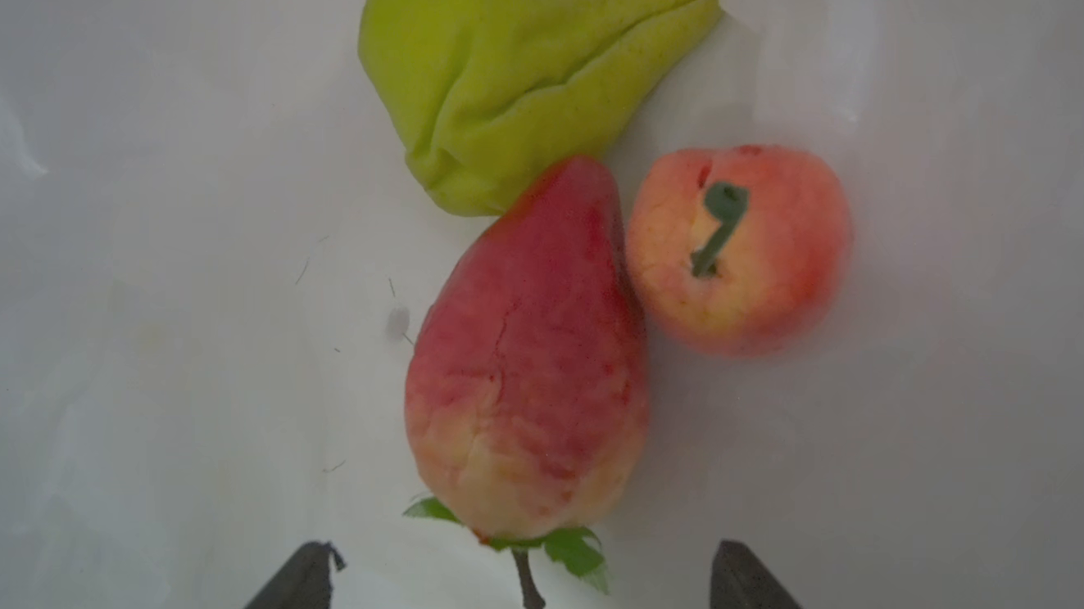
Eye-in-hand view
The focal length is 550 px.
Query: Turn the image upside down: which of the green pear or the red fruit at column 526, row 364 would now appear higher?
Result: The red fruit.
Query: Which of the green pear or the red fruit at column 526, row 364 would a wiper moving upward from the image's bottom border reach sooner?
Result: The red fruit.
